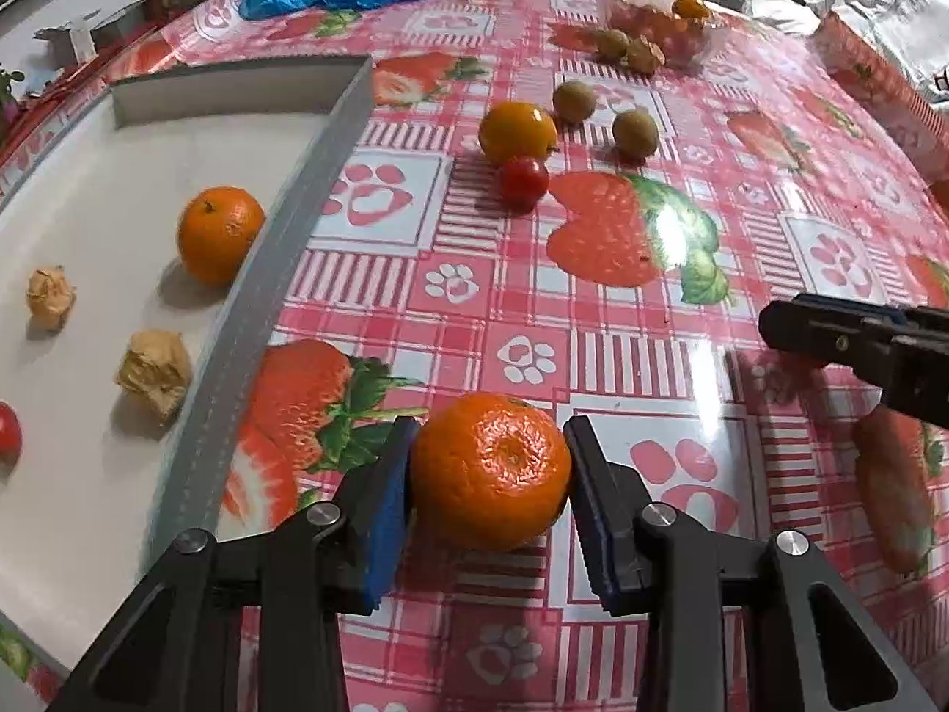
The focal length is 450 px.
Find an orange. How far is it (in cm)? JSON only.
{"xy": [489, 460], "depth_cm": 9.2}
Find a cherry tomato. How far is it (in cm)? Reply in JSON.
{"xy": [522, 179], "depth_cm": 18.6}
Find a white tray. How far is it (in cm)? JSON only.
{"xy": [155, 129], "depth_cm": 22.0}
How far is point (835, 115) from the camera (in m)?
0.338
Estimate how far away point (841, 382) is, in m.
0.154
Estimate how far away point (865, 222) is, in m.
0.229
